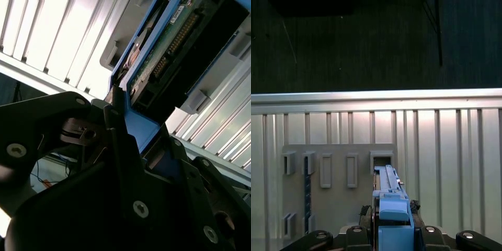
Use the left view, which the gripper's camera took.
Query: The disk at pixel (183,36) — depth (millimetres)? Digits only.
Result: 107
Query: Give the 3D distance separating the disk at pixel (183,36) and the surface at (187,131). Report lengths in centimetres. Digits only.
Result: 34.5
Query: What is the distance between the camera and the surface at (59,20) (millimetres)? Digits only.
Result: 319
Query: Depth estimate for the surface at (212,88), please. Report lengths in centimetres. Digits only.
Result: 37.6
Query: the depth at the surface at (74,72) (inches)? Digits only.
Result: 14.3
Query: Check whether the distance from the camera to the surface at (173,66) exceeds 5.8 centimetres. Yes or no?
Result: Yes.
